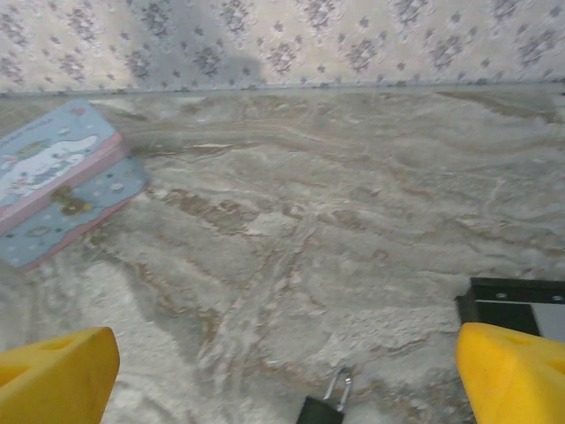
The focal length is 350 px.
**Which direction and how far sideways to align the fingertips with the padlock? Report lengths in m.**
0.024 m to the right

**In the gripper frame, where vertically is the padlock compared with the gripper's line of pointing? Report lengths in m.**
0.176 m down

**Project the fingertip-to-padlock vector onto the approach axis: how long is it? Report lengths in m.**
0.102 m

